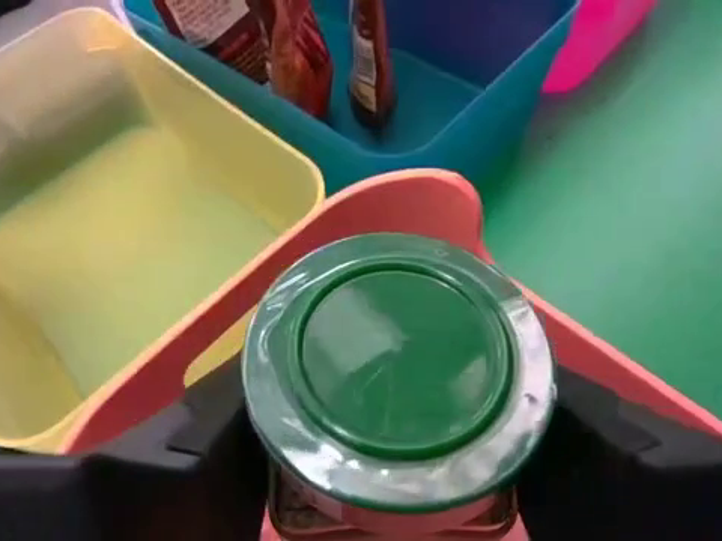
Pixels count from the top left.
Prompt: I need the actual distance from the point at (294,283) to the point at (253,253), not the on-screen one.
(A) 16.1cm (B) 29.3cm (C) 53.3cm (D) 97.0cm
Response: (A)

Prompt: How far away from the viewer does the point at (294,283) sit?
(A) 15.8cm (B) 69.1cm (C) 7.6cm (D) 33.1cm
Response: (C)

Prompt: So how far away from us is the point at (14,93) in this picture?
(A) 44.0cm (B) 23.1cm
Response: (B)

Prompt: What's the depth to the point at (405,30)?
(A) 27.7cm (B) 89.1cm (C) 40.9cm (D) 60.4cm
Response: (A)

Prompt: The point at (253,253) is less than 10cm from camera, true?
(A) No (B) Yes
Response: (A)

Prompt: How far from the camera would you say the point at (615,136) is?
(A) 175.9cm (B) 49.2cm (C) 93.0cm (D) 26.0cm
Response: (D)

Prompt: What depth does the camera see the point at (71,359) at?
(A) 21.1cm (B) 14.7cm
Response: (A)

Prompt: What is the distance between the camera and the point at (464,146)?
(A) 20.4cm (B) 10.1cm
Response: (A)

